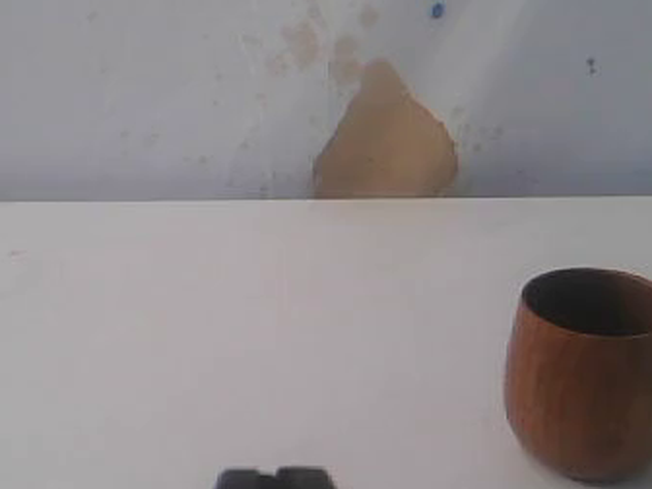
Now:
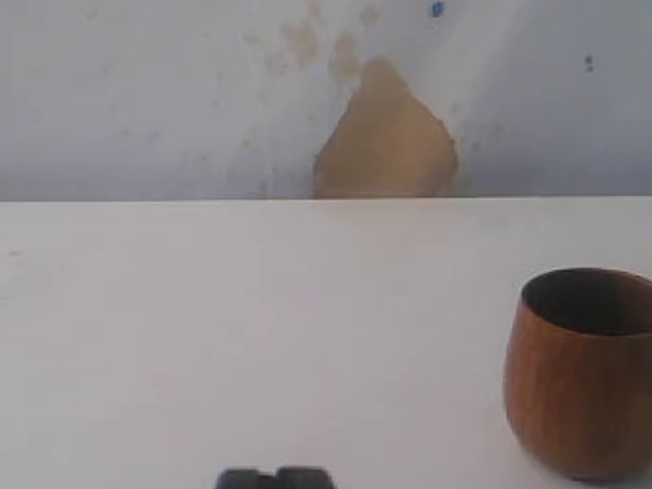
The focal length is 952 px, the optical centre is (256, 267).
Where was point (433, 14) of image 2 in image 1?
[433, 16]
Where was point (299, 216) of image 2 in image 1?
[299, 217]
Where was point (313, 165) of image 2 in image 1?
[312, 167]
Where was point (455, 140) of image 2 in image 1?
[455, 142]
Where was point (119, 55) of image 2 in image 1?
[119, 56]
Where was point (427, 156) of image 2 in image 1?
[428, 157]
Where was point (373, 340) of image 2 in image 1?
[373, 341]
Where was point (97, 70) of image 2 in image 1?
[97, 71]
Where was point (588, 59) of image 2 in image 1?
[588, 60]
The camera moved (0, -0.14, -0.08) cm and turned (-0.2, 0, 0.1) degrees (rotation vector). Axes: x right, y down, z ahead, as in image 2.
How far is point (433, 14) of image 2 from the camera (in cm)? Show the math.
Match in image 1: (433, 16)
Lens distortion: small
Corrected for the turn = (433, 16) rotated by (0.2, 0, -0.1) degrees = (433, 12)
Shift in y = 12 - 14 = -2 px, too small to triangulate
Estimated depth ≈ 63.3 cm
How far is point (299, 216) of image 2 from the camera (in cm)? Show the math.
Match in image 1: (299, 217)
Lens distortion: small
Corrected for the turn = (299, 217) rotated by (0.2, 0, -0.1) degrees = (299, 214)
Shift in y = 214 - 216 = -2 px, too small to triangulate
Estimated depth ≈ 67.8 cm
